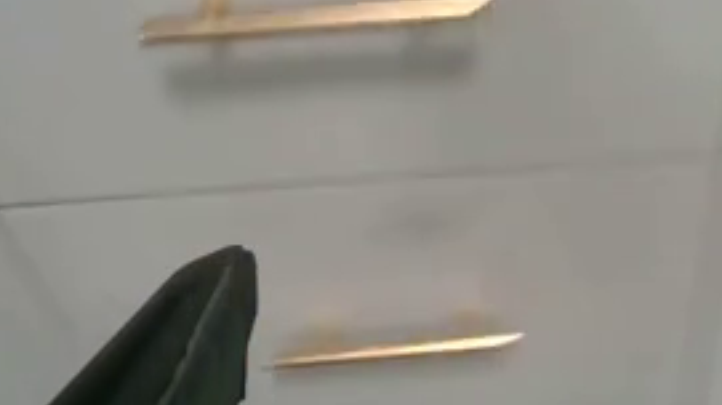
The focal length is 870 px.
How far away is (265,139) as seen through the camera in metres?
0.466

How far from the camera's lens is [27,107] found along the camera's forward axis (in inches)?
18.32

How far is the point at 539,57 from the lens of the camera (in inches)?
16.71

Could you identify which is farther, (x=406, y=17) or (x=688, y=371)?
(x=688, y=371)

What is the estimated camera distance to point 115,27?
0.435m

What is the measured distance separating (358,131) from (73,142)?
143 mm

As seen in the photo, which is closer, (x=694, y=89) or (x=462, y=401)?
(x=694, y=89)

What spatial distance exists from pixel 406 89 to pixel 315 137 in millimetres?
55

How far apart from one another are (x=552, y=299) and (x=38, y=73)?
300 mm

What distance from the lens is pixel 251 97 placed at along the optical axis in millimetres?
452

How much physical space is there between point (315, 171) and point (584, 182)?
0.477 feet

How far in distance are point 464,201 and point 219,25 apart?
0.509 feet

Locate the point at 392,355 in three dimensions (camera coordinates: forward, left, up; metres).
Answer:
(0.548, -0.021, -0.098)

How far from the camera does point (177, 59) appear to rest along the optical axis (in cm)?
44.2

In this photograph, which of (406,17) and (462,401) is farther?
(462,401)

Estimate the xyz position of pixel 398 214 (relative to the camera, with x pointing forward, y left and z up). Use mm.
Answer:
(490, -22, -7)

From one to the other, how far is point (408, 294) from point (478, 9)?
19.1 centimetres

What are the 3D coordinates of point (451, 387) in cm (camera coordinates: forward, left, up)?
(57.7, -6.1, -12.6)

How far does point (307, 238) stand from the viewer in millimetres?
505

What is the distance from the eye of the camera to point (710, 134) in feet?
1.453

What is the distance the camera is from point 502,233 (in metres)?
0.494
